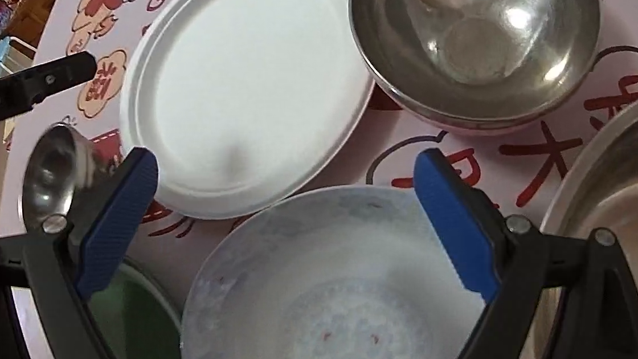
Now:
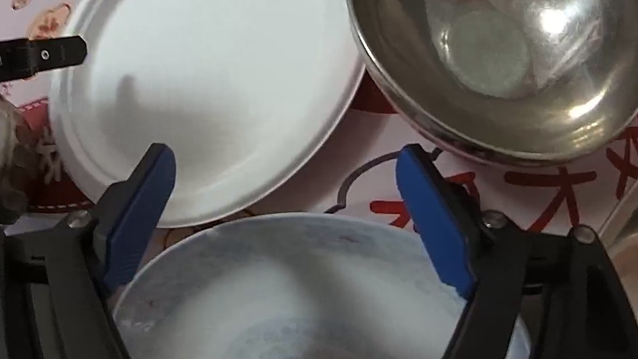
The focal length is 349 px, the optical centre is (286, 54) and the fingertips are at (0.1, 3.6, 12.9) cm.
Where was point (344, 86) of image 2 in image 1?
[361, 91]
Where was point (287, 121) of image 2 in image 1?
[318, 123]
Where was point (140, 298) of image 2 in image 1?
[212, 275]
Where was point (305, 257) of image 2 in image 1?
[341, 225]
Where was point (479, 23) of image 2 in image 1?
[460, 29]
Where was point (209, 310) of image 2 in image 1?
[269, 281]
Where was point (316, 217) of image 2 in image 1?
[346, 188]
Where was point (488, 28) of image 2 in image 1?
[470, 31]
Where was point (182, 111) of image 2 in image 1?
[234, 127]
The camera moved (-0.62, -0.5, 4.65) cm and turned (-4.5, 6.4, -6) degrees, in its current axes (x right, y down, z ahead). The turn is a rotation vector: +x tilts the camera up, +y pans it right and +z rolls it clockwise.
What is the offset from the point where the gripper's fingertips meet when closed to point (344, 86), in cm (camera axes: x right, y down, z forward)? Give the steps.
Same point in image 1: (361, 91)
Lens distortion: small
Without the rotation = (361, 91) rotated by (4.5, -6.4, 6) degrees = (318, 69)
Disparity in x = 318 − 344 = -26 px
Pixels from centre = 318 − 286 = 32 px
Depth = (focal length × move right − pixels from centre × move ahead) ÷ disparity = (349 × (-0.62) − 32 × 4.65) ÷ (-26) = (-216.38 − 148.8) ÷ (-26) = -365.18 ÷ (-26) = 14.0 cm
Right of the camera = (x − centre x) × depth ÷ focal length = (344 − 286) × 14.0 ÷ 349 = 2.3 cm
Down from the camera = (y − centre y) × depth ÷ focal length = (86 − 54) × 14.0 ÷ 349 = 1.3 cm
From the fingertips = (right, down, depth) − fingertips = (2.3, 1.3, 14.0) − (0.1, 3.6, 12.9) = (2.2, -2.3, 1.1) cm
Between the fingers? no
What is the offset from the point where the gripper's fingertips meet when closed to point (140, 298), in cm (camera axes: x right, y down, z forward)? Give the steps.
Same point in image 1: (212, 275)
Lens distortion: too large to triangulate
Estimated depth ≈ 11.5 cm
Right of the camera ≈ -6.4 cm
Down from the camera ≈ 10.6 cm
From the fingertips = (right, down, depth) − fingertips = (-6.4, 10.6, 11.5) − (0.1, 3.6, 12.9) = (-6.5, 7.0, -1.4) cm
Between the fingers? no
